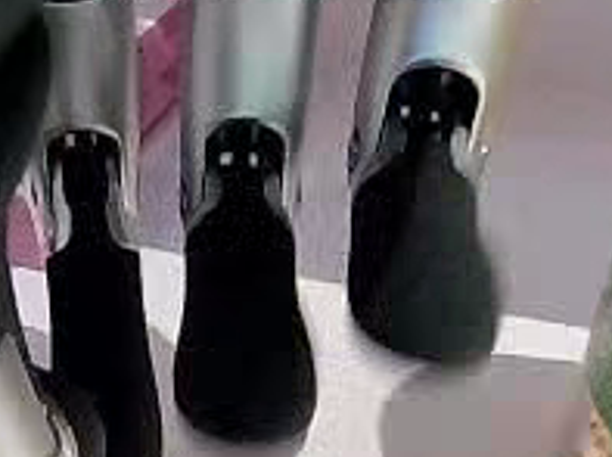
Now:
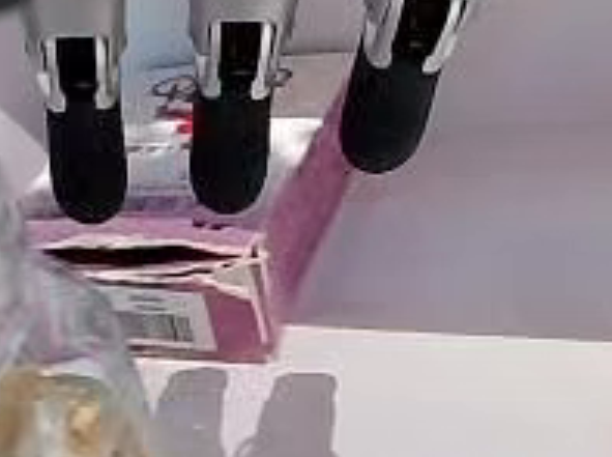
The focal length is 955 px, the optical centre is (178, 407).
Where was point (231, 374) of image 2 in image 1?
out of view
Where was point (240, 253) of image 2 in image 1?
out of view
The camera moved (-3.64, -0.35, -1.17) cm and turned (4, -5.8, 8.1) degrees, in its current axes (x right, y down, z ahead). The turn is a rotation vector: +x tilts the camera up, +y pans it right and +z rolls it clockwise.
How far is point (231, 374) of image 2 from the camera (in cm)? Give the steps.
Match in image 1: out of view, so can't triangulate
Depth by eye ≈ 23.2 cm
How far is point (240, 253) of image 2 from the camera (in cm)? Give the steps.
Match in image 1: out of view, so can't triangulate
Depth by eye ≈ 20.8 cm
